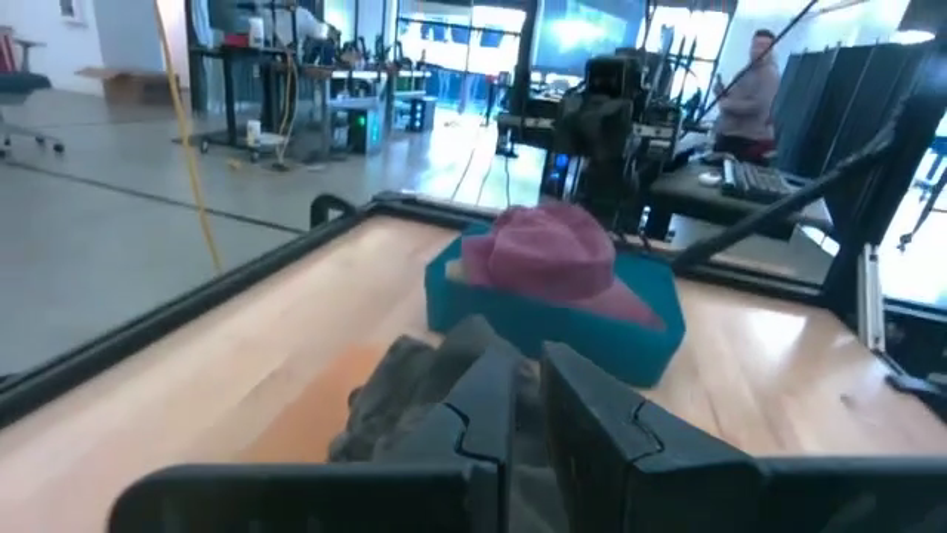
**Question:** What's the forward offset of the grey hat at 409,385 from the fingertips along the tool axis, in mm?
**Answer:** About 161 mm, forward only.

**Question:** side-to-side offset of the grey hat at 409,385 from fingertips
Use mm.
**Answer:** From here, 53 mm left.

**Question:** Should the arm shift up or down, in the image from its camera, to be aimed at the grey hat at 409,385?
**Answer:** Should be down.

